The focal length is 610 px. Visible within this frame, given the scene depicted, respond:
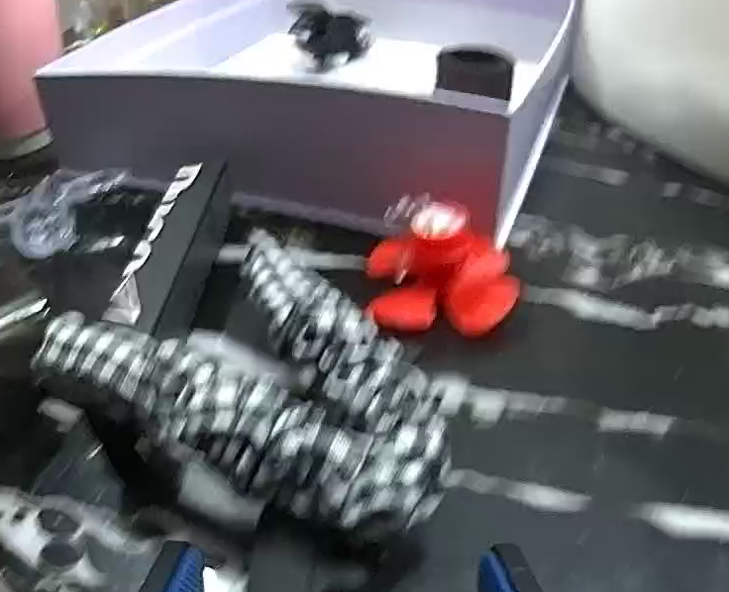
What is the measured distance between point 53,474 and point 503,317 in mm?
142

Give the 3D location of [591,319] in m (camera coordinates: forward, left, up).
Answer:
(0.196, -0.076, -0.006)

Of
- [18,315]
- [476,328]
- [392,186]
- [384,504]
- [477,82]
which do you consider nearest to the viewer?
[384,504]

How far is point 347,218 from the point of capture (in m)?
0.235

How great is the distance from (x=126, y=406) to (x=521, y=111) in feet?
0.520

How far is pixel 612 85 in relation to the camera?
0.310m

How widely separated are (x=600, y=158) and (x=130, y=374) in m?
0.252

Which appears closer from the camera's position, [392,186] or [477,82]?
[392,186]

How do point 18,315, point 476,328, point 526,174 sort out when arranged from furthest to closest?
point 526,174
point 476,328
point 18,315

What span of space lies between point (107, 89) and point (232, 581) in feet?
0.685

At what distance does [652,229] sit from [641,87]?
0.103 meters

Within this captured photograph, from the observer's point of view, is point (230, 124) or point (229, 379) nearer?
point (229, 379)

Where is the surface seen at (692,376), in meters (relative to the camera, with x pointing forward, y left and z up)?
(0.176, -0.106, -0.023)

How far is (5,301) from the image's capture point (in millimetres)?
157

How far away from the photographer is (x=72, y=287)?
0.215m

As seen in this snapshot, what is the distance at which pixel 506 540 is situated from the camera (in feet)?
0.448

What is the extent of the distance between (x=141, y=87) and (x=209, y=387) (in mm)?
169

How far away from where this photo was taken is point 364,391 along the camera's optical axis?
0.394 feet

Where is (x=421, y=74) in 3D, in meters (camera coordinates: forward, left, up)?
(0.355, -0.035, 0.136)

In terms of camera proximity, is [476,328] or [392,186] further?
[392,186]

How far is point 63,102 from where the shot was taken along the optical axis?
252 mm

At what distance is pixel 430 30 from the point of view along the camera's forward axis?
15.27 inches

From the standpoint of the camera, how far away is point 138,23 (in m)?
0.307
